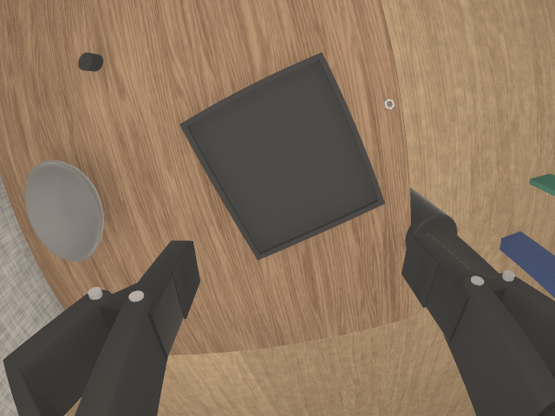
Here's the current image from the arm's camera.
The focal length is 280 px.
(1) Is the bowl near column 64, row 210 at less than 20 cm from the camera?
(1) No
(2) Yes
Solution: 1
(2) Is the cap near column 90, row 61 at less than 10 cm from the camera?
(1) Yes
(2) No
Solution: 2
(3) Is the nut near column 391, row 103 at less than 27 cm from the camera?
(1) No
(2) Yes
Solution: 1
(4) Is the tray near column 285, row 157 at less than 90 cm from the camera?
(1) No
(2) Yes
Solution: 2
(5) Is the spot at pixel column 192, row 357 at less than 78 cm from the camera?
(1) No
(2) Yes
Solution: 1
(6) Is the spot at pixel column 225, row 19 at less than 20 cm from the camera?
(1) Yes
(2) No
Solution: 2
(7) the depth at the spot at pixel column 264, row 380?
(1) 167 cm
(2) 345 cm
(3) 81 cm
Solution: 1
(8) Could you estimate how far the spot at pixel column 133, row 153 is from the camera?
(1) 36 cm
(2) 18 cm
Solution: 1
